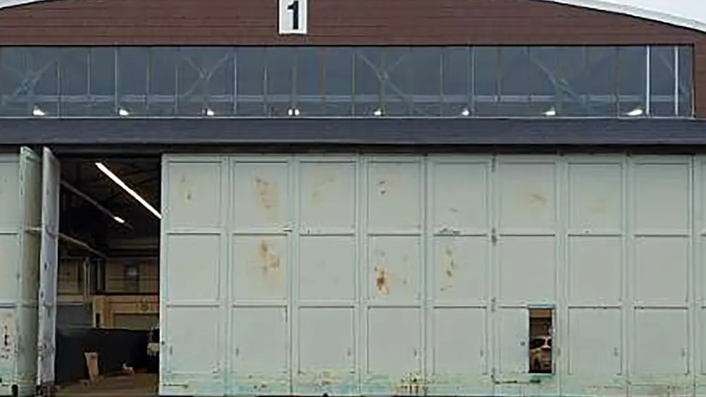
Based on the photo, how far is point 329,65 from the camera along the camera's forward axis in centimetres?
3139

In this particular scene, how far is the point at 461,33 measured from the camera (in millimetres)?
31346

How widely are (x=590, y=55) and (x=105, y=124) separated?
10425 mm

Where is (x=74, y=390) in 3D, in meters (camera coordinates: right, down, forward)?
(-6.23, 4.27, 32.93)

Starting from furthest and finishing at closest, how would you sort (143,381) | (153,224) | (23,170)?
(153,224) → (143,381) → (23,170)

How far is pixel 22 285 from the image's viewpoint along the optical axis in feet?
93.2

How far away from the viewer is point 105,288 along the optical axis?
174 ft

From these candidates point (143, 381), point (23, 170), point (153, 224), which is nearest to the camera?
point (23, 170)

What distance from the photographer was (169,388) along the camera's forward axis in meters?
28.5

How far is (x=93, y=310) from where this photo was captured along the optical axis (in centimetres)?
5125

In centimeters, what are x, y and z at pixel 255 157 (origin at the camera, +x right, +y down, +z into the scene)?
(-193, -81, 2882)

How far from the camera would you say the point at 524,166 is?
94.7ft

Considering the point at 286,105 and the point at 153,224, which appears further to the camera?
the point at 153,224

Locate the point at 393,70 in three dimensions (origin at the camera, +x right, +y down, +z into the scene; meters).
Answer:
(0.86, -2.77, 31.48)

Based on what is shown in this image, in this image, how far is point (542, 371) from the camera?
2879 cm

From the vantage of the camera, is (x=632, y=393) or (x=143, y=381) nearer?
(x=632, y=393)

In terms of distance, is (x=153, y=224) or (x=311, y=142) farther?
(x=153, y=224)

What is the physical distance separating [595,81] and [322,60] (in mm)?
5851

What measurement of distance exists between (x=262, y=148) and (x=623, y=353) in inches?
317

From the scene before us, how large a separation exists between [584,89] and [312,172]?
6550 millimetres

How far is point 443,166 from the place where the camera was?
28869 mm

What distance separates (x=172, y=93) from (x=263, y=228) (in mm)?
4354

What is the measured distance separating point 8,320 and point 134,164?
7.51 meters
